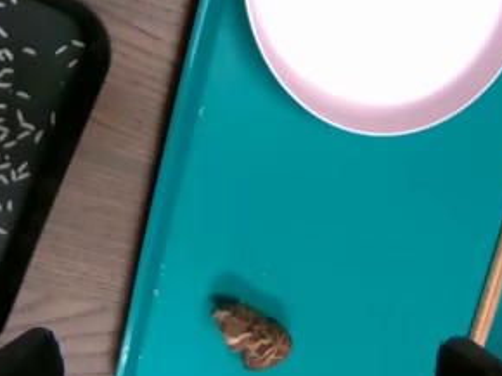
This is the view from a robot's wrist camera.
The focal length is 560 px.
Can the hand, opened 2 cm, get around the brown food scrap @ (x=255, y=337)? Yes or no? no
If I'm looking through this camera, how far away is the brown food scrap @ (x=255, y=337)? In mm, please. 340 mm from the camera.
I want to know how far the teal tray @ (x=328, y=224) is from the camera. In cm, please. The camera is 36.6 cm from the teal tray @ (x=328, y=224).
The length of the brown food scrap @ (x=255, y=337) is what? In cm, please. That's around 4.7 cm.
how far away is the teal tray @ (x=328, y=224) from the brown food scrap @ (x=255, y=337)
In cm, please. They're about 8.5 cm apart.
